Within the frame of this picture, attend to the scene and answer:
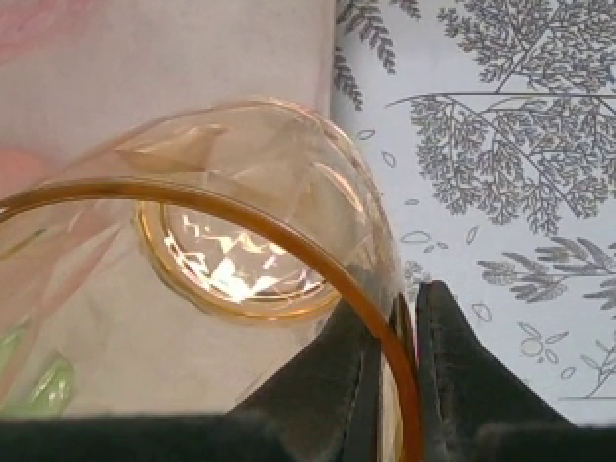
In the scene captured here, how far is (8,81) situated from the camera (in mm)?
309

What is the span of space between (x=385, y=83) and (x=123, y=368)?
0.478 feet

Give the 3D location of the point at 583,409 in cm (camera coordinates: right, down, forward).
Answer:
(10.9, 7.1, 29.8)

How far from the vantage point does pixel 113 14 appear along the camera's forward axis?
0.289 metres

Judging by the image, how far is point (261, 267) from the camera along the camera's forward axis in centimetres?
19.1

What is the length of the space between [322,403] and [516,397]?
0.072 ft

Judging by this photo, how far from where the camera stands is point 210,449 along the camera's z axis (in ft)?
0.118

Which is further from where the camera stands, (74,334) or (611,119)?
(611,119)

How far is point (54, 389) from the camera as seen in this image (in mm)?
166

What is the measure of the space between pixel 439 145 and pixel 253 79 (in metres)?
0.071

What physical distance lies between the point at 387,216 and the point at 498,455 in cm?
25.5

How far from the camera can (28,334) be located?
0.164 meters

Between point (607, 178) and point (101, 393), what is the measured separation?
18.4 centimetres

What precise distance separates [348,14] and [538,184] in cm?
9.1

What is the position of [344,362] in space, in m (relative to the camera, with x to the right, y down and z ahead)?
(0.005, 0.017, 0.100)

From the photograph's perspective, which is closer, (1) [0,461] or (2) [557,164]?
(1) [0,461]

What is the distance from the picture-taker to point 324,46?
272 millimetres

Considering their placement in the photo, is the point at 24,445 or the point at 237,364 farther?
the point at 237,364

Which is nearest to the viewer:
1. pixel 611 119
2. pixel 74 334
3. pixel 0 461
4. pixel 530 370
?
pixel 0 461

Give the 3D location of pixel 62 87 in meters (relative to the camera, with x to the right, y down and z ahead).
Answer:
(-0.091, -0.054, 0.304)

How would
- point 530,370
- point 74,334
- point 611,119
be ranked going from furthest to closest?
point 530,370, point 611,119, point 74,334

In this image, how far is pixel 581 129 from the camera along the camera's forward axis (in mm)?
262

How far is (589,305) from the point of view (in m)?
0.283
